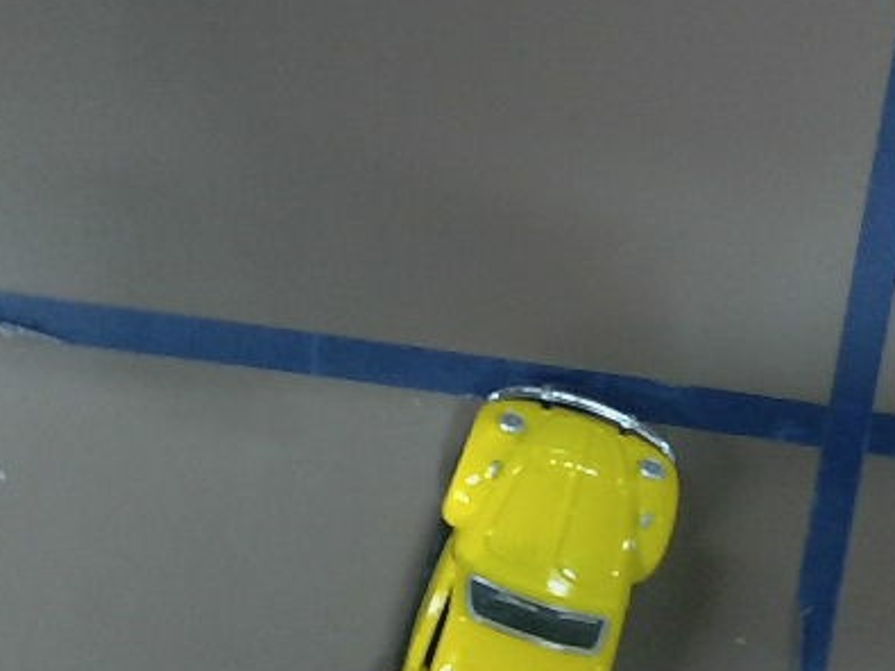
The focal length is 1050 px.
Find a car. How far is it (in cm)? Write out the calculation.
Position in the image: (560, 499)
Opposite edges: (421, 601), (609, 668)
Size in the image = sqrt((609 - 421)^2 + (668 - 601)^2) = 200 px
Actual size: about 4.1 cm
Distance = focal length * actual size / size in the image = 1050 * 4.1 / 200 = 21.5 cm
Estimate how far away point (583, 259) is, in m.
0.23
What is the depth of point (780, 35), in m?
0.22
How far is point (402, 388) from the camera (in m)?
0.23
